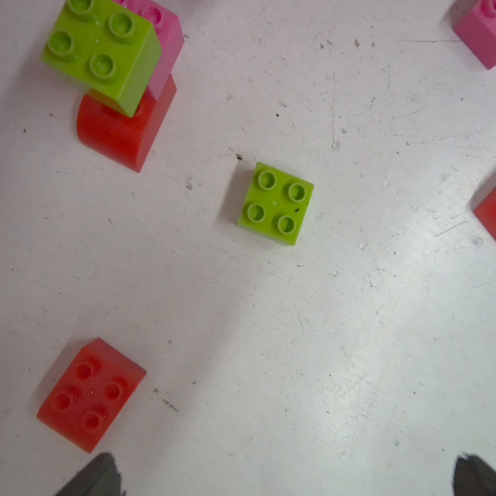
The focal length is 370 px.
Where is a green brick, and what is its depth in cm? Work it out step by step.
Position in the image: (105, 47)
Endpoints: (84, 83), (126, 10)
Apparent size = sqrt((126 - 84)**2 + (83 - 10)**2) = 84 px
True size ~ 3.0 cm
Depth = focal length * true size / apparent size = 370 * 3.0 / 84 = 13.2 cm
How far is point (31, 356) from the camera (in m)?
0.193
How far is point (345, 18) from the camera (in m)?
0.209
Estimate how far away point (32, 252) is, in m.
0.192
